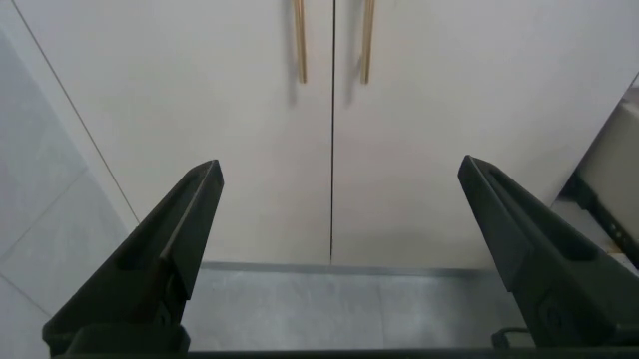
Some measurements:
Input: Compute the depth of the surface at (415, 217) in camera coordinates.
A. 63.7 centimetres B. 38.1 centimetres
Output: A
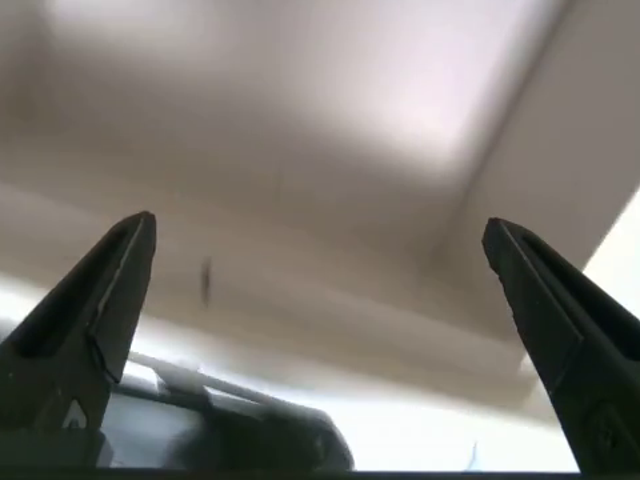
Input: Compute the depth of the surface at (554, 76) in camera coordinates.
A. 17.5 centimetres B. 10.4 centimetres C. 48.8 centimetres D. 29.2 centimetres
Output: D
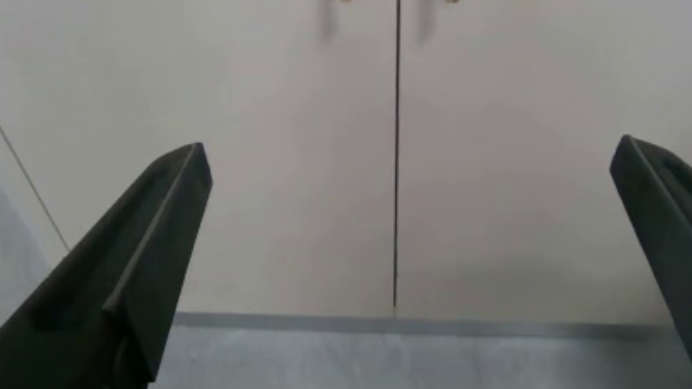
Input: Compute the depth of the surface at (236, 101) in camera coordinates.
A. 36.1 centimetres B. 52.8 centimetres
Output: B
